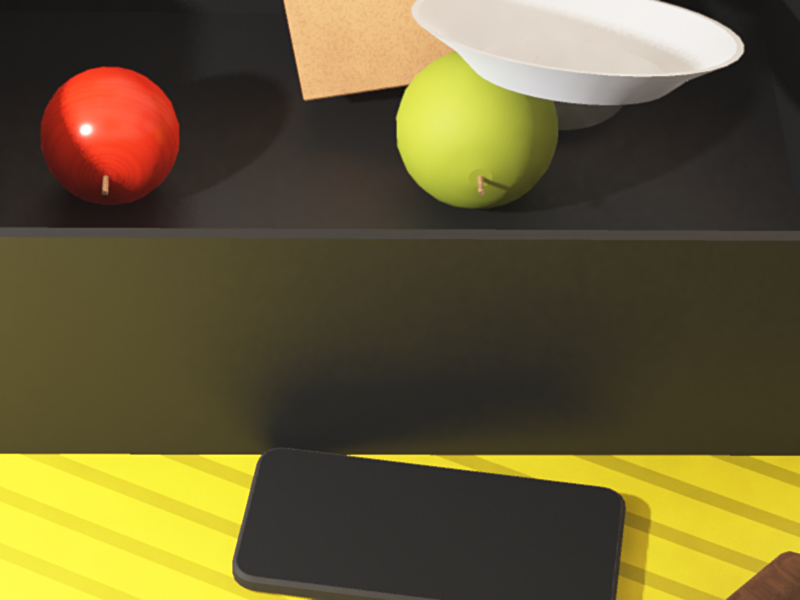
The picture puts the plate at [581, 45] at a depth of 114.6 centimeters.
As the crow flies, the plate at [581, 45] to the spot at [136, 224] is 21.4 centimeters.
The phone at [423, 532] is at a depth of 102.1 centimeters.
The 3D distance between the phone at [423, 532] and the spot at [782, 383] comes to 15.7 centimeters.
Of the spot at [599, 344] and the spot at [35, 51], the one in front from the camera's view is the spot at [599, 344].
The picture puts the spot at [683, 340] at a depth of 102.0 centimeters.
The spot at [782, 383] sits 103.8 centimeters from the camera.
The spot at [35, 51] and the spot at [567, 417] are 35.5 centimeters apart.
